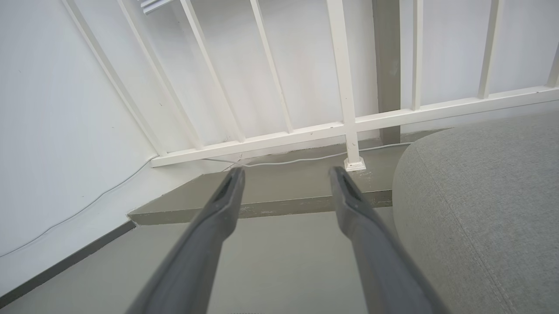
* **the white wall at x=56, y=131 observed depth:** 0.72 m
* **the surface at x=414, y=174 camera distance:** 0.37 m
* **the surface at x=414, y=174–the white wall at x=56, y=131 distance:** 1.09 m
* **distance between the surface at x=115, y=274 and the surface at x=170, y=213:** 0.27 m
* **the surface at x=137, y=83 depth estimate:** 0.81 m
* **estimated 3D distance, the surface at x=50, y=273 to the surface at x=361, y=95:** 1.49 m
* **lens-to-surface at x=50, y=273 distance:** 0.83 m
